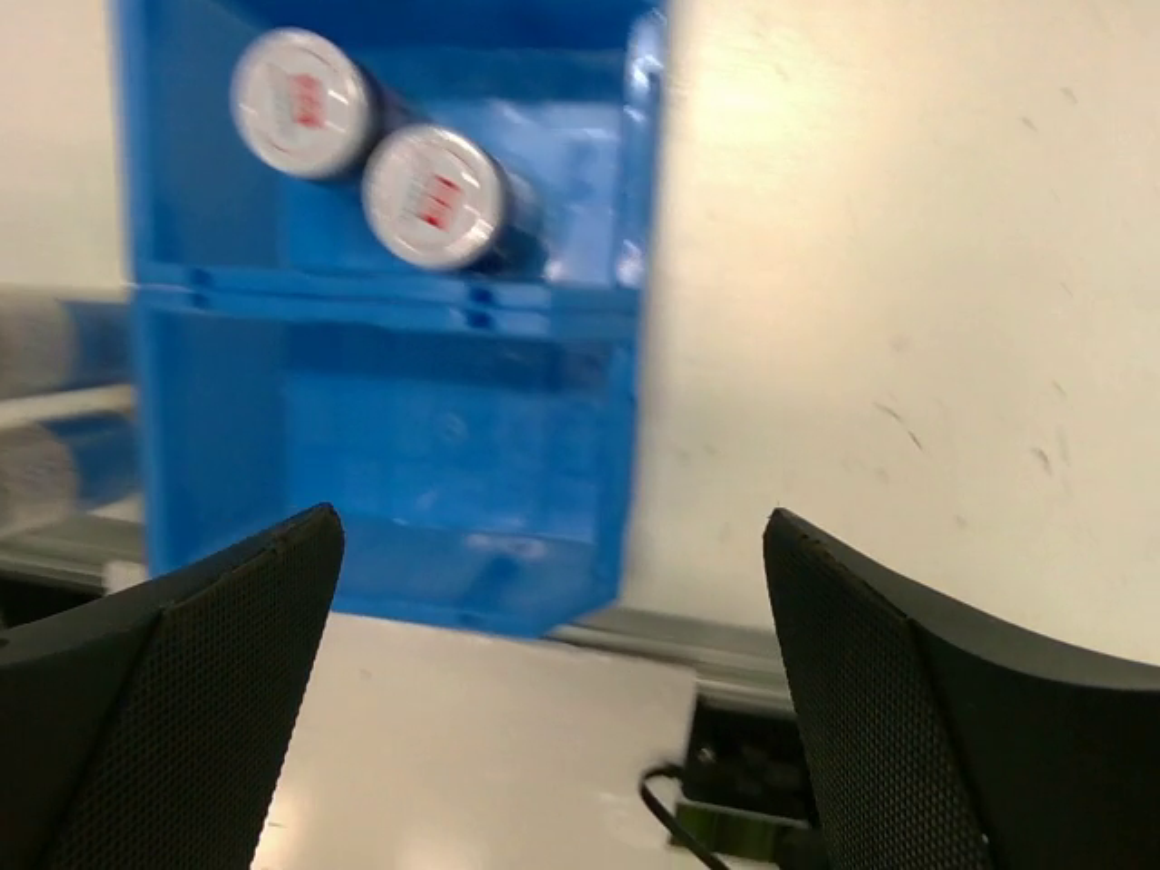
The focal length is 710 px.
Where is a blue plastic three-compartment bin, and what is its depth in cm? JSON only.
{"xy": [457, 406], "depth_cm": 43.0}
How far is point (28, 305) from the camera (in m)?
0.34
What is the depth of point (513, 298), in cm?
30.3
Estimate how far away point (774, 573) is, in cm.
14.1
